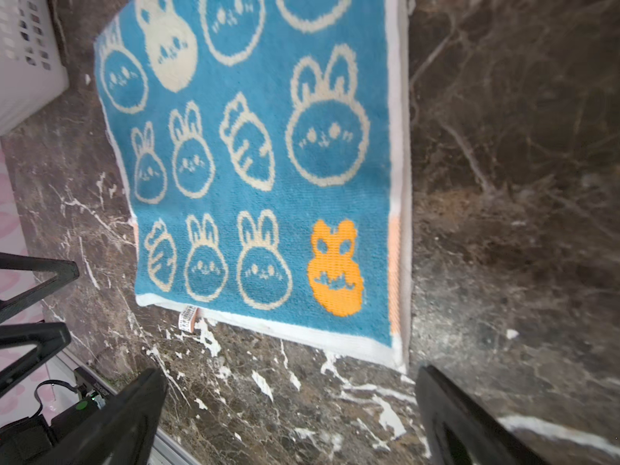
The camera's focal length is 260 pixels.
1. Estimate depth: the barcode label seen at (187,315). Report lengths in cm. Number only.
24.5
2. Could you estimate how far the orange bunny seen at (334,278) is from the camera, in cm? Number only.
16.0
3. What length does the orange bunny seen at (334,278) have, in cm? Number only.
5.0
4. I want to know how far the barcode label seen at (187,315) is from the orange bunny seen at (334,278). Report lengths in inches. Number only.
6.2
